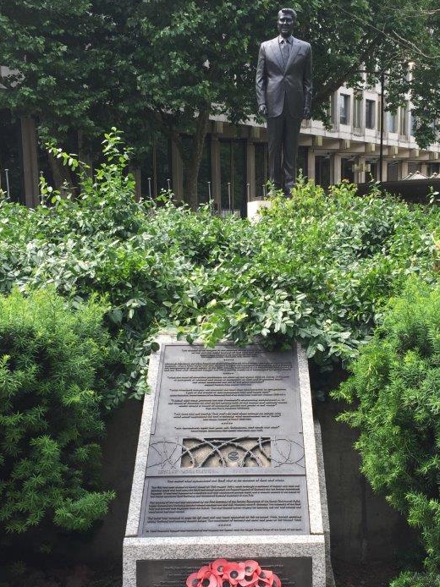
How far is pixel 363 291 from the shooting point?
5.06m

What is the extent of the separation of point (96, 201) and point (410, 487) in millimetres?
4274

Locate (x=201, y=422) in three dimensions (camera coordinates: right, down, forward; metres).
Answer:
(-0.11, 0.75, 4.16)

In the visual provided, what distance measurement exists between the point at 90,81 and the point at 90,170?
788 cm

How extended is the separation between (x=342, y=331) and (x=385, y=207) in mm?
3724

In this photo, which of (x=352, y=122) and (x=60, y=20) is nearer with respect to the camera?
(x=60, y=20)

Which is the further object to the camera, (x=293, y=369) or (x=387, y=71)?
(x=387, y=71)

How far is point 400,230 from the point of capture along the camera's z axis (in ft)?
22.5

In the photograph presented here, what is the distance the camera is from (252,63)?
21457 millimetres

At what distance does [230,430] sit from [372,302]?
4.98 ft

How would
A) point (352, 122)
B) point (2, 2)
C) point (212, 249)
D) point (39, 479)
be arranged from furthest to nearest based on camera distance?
point (352, 122) → point (2, 2) → point (212, 249) → point (39, 479)

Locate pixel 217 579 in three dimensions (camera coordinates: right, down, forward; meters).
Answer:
(-0.01, 1.35, 3.33)

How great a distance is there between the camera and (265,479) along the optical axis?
3.83 meters

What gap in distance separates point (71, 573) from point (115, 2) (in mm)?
19366

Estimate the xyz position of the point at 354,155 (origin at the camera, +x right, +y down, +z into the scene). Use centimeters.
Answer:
(926, -947, 4951)

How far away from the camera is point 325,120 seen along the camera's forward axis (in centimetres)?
2668

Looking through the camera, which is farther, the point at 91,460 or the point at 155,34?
the point at 155,34

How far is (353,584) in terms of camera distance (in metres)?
4.43

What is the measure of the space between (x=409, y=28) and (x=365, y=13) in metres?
1.45

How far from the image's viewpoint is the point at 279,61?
11.2m

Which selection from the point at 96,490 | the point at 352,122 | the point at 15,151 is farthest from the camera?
the point at 352,122

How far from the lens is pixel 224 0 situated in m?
19.4

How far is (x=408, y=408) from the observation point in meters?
3.49
